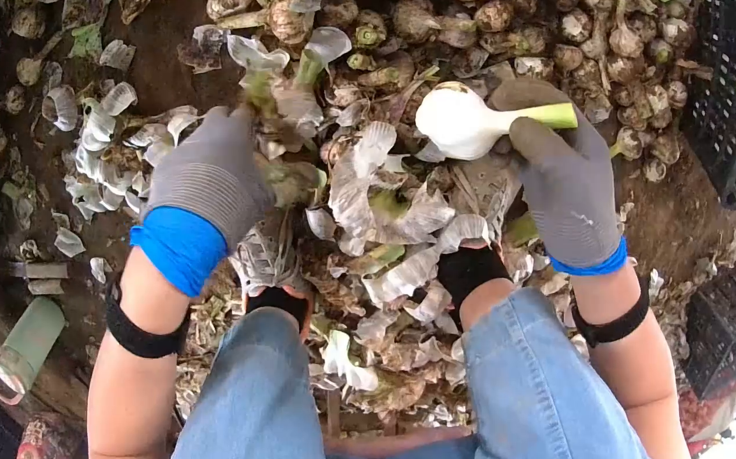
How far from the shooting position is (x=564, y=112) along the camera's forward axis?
0.606 ft

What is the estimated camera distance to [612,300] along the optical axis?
0.730 ft

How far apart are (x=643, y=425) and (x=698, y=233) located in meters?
0.650

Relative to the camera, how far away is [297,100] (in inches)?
12.49

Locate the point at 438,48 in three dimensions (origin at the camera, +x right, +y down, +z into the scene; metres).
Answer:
(0.078, -0.203, 0.356)

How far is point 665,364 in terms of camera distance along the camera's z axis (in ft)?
0.720

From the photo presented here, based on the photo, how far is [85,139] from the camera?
293mm

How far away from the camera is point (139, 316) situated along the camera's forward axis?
0.179m

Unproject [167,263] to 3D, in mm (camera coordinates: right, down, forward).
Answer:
(-113, 19, 178)

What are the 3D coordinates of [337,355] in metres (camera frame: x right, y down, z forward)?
(-0.045, 0.186, 0.501)

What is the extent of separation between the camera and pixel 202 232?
18.7cm

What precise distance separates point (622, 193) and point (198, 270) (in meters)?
0.619

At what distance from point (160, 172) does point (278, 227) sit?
183mm

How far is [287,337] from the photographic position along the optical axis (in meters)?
0.286

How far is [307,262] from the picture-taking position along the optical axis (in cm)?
42.2

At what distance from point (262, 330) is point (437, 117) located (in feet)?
0.676
